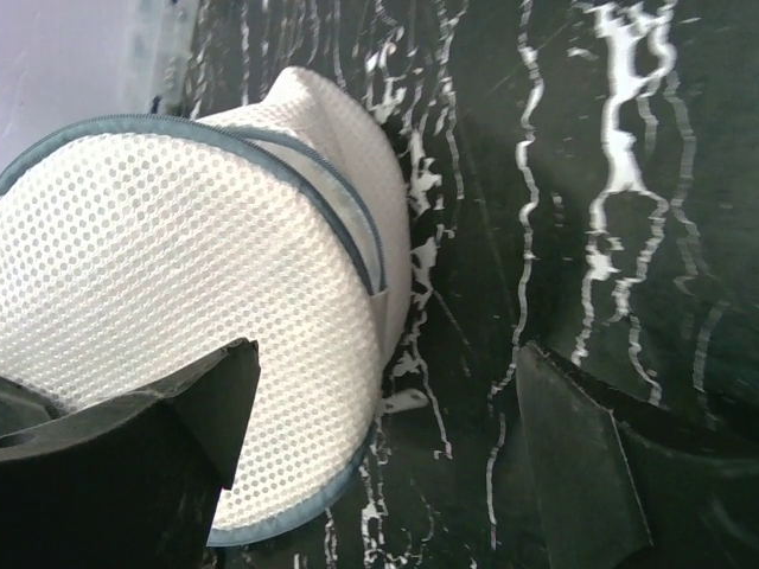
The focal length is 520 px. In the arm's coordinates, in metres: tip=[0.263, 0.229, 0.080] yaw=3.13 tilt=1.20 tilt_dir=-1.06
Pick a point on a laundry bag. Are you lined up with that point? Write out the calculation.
Laundry bag: pixel (178, 234)
Where the gripper would land, going straight down: (528, 344)
Gap right in the picture ≈ -0.055 m
Gap up in the picture ≈ 0.038 m
Picture right, in the arm's axes = (cos(yaw), sin(yaw)) = (cos(3.13), sin(3.13)) = (-1.000, 0.012)
Picture up, in the arm's axes = (-sin(yaw), cos(yaw)) = (-0.012, -1.000)
Move = gap right × picture right + gap up × picture up = -0.055 × (-1.000, 0.012) + 0.038 × (-0.012, -1.000) = (0.055, -0.039) m
Goal = tip + move = (0.263, 0.229) + (0.055, -0.039) = (0.318, 0.190) m
Length of the move = √(0.055² + (-0.039)²) = 0.067 m
Lined up (within 0.02 m)? 0.067 ≥ 0.02, so no
